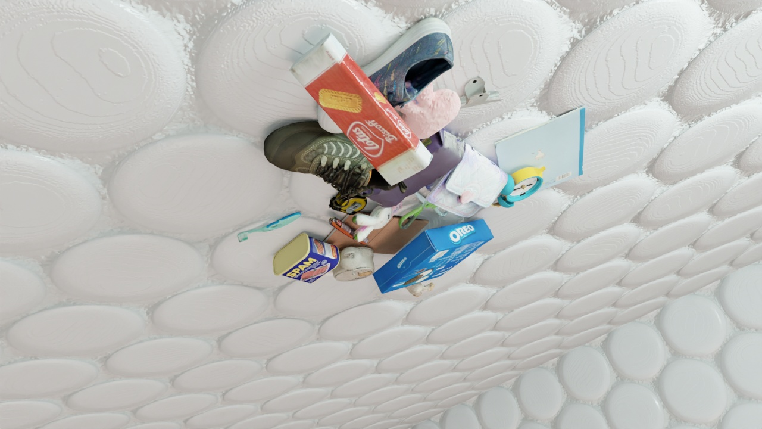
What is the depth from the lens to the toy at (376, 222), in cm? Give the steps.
Opposite edges: (352, 222), (401, 204)
Actual span across the view ≈ 10.5 cm
Span in the image = √((401 - 352)² + (222 - 204)²) = 52 px
Focal length ≈ 550 px
Depth = focal length · actual span / span in the image = 550 · 10.5 / 52 = 111.1 cm
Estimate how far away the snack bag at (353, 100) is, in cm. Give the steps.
Opposite edges: (309, 50), (413, 175)
Actual span across the view ≈ 22.4 cm
Span in the image = √((413 - 309)² + (175 - 50)²) = 163 px
Depth = focal length · actual span / span in the image = 550 · 22.4 / 163 = 75.6 cm
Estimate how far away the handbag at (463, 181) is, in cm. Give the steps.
Opposite edges: (489, 159), (449, 212)
Actual span across the view ≈ 12.9 cm
Span in the image = √((489 - 449)² + (212 - 159)²) = 66 px
Depth = focal length · actual span / span in the image = 550 · 12.9 / 66 = 107.5 cm
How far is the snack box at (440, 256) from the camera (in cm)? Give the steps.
Opposite edges: (381, 293), (481, 219)
Actual span across the view ≈ 28.8 cm
Span in the image = √((481 - 381)² + (293 - 219)²) = 124 px
Depth = focal length · actual span / span in the image = 550 · 28.8 / 124 = 127.7 cm
